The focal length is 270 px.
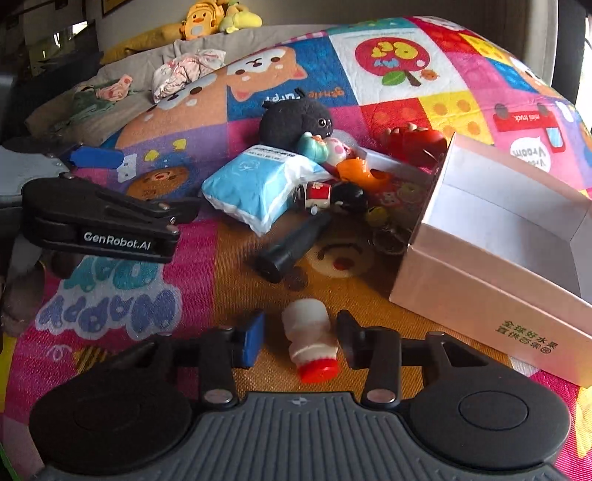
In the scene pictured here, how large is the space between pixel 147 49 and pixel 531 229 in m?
1.911

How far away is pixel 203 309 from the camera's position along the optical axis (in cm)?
17.8

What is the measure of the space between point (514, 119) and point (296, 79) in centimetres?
36.2

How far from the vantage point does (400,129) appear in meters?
0.290

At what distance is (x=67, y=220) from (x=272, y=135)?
0.243 metres

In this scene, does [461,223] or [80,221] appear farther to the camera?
[461,223]

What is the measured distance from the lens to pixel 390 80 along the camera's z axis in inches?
14.19

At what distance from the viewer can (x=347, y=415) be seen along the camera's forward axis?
5.0cm

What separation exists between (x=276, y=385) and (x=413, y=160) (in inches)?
10.08

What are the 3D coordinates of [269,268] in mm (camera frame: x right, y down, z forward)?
(-20, 13, 184)

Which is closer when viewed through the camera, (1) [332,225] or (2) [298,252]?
(2) [298,252]

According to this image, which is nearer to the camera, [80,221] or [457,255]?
[80,221]

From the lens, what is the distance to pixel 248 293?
0.618 ft

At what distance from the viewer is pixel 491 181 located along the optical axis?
251 mm

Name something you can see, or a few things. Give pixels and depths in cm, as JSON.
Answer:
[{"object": "blue packet", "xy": [255, 184], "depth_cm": 20.9}, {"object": "colourful mat", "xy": [110, 315], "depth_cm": 17.0}, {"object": "orange toy", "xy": [359, 171], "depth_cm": 23.8}, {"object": "red toy", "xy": [418, 142], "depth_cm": 25.8}, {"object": "black cylinder", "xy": [292, 244], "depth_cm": 19.6}, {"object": "black plush", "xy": [292, 118], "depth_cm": 27.7}]

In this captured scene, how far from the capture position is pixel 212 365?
69mm

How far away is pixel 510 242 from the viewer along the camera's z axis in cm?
21.7

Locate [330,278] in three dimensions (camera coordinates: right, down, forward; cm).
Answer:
(2.2, 2.1, 19.6)
